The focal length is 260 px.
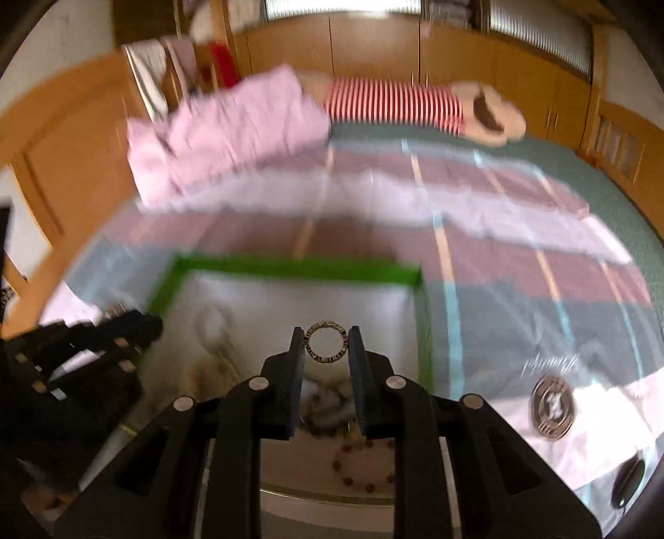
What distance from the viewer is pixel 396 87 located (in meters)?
0.768

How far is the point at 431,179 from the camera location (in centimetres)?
48.8

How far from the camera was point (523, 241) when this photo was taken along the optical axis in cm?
34.2

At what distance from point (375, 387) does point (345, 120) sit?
948 mm

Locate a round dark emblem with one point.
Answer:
(552,409)

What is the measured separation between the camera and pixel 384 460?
173 mm

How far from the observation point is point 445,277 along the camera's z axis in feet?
1.010

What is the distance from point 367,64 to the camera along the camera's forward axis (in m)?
0.833

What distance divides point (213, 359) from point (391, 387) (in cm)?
22.7

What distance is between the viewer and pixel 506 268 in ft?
0.998

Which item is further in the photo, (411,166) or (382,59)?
(382,59)

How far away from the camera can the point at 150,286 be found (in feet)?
1.096

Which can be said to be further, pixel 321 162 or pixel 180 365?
pixel 321 162

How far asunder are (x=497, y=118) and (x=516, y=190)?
1.390 ft

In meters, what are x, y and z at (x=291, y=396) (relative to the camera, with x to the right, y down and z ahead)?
(-0.012, 0.042, 0.077)

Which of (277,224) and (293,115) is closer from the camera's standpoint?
(277,224)

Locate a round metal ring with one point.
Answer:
(326, 341)

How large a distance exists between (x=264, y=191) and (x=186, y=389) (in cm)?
40.5

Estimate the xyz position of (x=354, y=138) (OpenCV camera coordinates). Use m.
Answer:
(0.076, -0.383, 0.674)
